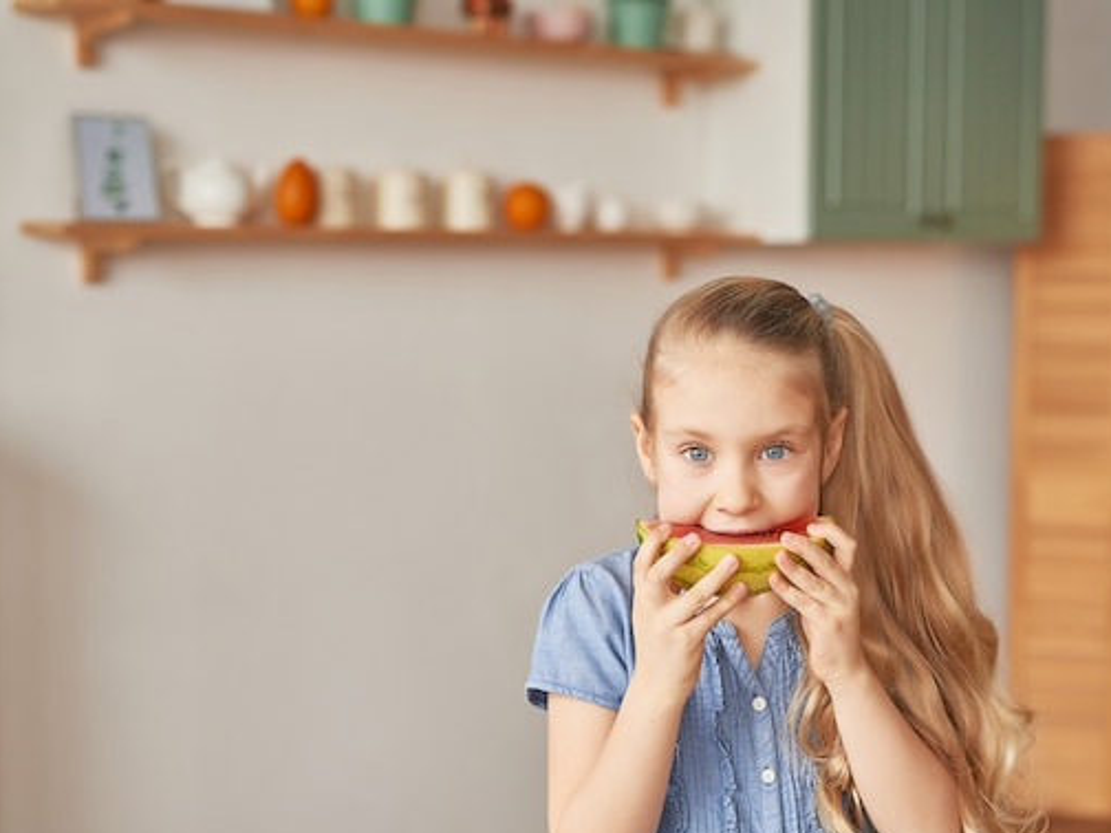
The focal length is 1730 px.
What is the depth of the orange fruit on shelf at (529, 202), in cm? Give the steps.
Opposite edges: (526, 181), (526, 230)
Actual span ~ 10.9 cm
Apparent span = 230 - 181 = 49 px
Depth = focal length * actual span / apparent span = 1730 * 10.9 / 49 = 384.8 cm
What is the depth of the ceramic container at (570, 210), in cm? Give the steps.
Opposite edges: (573, 182), (573, 232)
Actual span ~ 11.2 cm
Apparent span = 232 - 182 = 50 px
Depth = focal length * actual span / apparent span = 1730 * 11.2 / 50 = 387.5 cm
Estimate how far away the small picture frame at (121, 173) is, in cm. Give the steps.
Opposite edges: (116, 115), (116, 218)
Actual span ~ 20.3 cm
Apparent span = 218 - 115 = 103 px
Depth = focal length * actual span / apparent span = 1730 * 20.3 / 103 = 341.0 cm
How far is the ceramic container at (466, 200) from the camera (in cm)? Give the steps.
Opposite edges: (469, 169), (469, 232)
Actual span ~ 13.6 cm
Apparent span = 232 - 169 = 63 px
Depth = focal length * actual span / apparent span = 1730 * 13.6 / 63 = 373.5 cm
